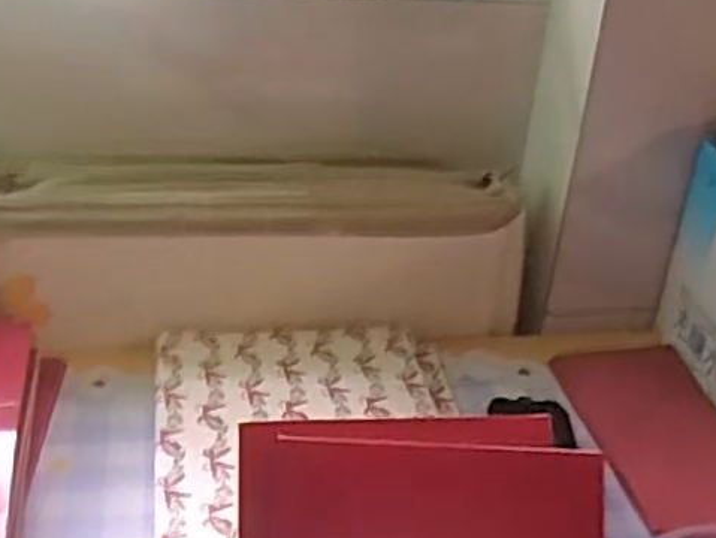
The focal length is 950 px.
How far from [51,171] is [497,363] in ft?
1.129

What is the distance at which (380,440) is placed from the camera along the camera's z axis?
10.20 inches

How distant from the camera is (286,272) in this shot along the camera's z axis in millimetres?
688

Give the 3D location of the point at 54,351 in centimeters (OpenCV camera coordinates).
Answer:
(-20.8, 5.7, 64.9)

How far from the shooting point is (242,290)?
2.241ft

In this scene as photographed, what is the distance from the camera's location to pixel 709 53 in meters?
0.640

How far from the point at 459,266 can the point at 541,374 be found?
0.096 m

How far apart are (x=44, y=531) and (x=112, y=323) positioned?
0.592 ft

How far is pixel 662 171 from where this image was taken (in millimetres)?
677

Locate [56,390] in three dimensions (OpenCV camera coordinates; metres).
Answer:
(-0.199, 0.080, 0.623)

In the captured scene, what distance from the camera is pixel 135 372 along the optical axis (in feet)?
2.075

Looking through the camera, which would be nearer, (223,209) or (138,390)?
(138,390)

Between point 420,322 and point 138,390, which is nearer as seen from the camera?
point 138,390

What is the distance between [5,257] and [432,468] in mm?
447

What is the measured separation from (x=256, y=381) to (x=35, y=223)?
18.0 cm

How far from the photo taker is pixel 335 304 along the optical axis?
69.4 centimetres

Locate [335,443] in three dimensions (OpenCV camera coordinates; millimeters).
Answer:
(-6, 47, 257)

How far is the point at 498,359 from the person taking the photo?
68.6 cm

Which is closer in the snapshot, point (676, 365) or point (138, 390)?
point (138, 390)

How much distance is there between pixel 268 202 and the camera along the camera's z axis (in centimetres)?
68.3
